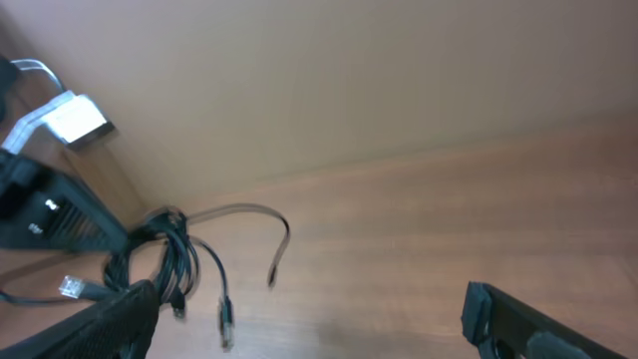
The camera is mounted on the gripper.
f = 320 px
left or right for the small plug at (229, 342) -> left
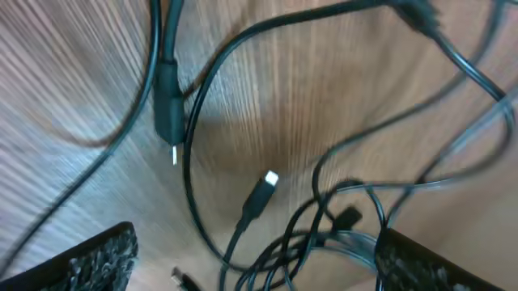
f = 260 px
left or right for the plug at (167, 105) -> left
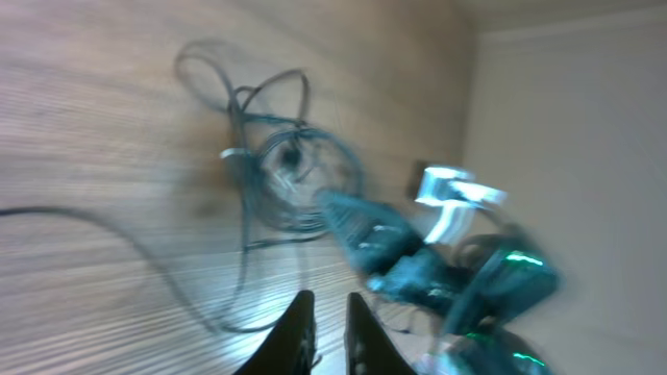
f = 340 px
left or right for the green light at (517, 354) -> right
